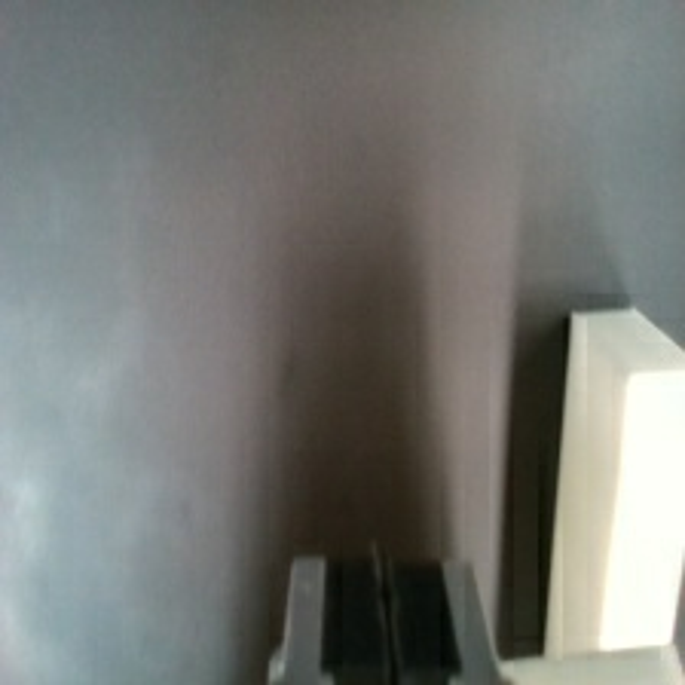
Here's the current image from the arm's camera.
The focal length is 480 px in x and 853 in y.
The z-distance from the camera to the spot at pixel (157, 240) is 133 mm.
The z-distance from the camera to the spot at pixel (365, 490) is 153 mm.
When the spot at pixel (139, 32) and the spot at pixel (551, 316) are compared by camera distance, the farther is the spot at pixel (551, 316).
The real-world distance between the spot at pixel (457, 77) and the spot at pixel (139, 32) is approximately 83 mm.
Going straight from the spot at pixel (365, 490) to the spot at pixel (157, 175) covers 80 mm.
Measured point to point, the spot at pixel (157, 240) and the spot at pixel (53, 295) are 30 mm apart.
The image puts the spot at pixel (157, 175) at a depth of 130 mm.
